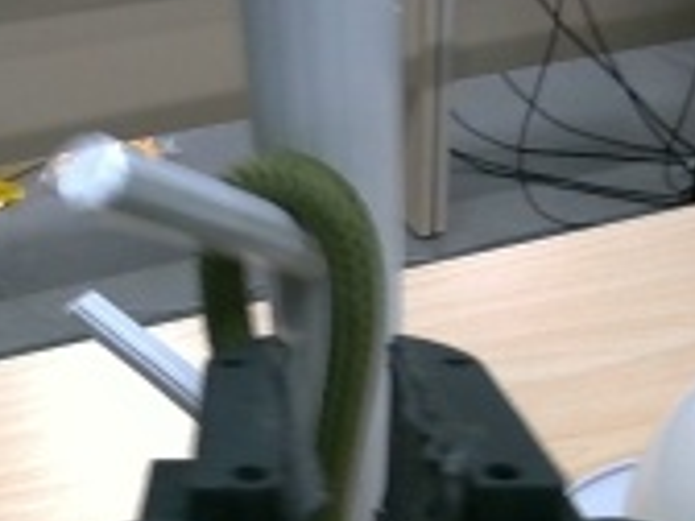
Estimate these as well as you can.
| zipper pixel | Not in this picture |
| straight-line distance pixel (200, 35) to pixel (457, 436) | 158.7 cm |
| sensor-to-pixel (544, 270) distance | 49.8 cm |
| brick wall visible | No |
